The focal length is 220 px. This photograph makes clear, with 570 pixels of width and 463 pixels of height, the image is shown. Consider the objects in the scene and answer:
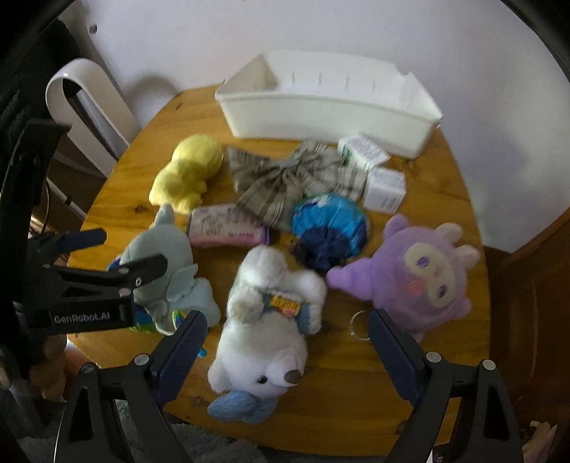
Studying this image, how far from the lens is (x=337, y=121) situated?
0.28 meters

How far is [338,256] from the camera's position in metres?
0.23

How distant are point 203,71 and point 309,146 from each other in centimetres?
44.7

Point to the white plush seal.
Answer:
(264, 321)

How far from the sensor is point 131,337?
7.95 inches

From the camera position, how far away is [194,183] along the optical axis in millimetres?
262

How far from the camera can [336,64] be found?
0.37 meters

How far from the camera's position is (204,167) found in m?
0.26

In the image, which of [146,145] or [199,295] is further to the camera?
[146,145]

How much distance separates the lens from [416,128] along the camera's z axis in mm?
252

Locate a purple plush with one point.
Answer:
(424,278)

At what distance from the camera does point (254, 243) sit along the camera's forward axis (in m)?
0.23

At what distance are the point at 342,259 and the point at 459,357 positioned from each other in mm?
197

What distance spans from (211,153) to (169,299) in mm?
192

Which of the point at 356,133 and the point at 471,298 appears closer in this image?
the point at 471,298

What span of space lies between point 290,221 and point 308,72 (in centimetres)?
41.2

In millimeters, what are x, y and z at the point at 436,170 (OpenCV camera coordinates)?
(256, -123, 302)

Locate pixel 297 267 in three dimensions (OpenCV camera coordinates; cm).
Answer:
(1.0, 2.7, 23.5)

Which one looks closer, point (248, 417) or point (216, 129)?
point (248, 417)

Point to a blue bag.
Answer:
(330, 228)
